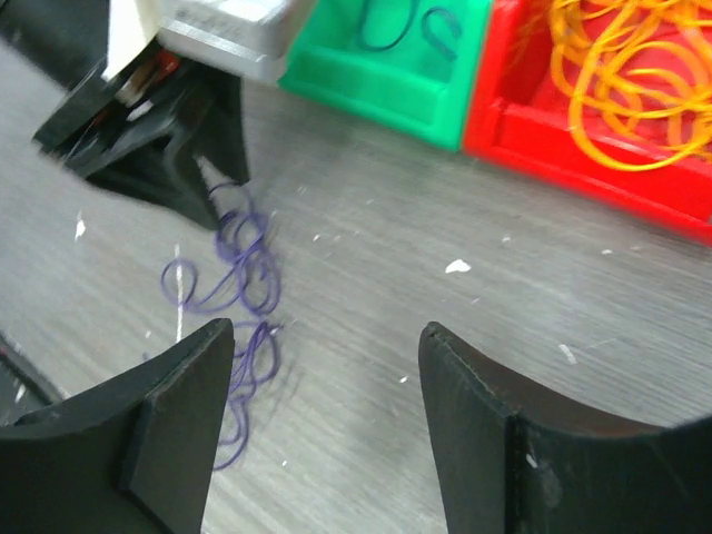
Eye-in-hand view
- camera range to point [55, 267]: 351 millimeters
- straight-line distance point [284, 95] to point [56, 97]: 235 millimeters
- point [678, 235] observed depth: 220 millimeters
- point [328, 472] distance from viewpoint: 243 millimeters
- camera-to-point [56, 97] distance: 407 millimeters
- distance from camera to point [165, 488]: 89 millimeters
